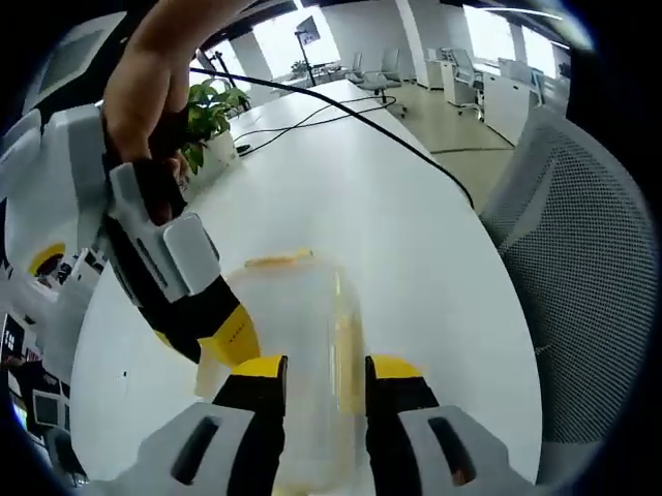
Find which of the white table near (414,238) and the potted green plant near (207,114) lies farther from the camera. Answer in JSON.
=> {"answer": "potted green plant"}
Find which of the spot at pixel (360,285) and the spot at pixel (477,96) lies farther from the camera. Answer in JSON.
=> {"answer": "spot at pixel (477,96)"}
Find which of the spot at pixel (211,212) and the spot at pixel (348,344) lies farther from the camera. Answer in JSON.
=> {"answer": "spot at pixel (211,212)"}
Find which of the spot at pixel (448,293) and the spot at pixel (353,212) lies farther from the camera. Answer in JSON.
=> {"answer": "spot at pixel (353,212)"}
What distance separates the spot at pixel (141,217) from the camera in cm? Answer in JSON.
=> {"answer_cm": 6.1}
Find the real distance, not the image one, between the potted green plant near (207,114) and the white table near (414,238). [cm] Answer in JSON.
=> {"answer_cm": 57.7}
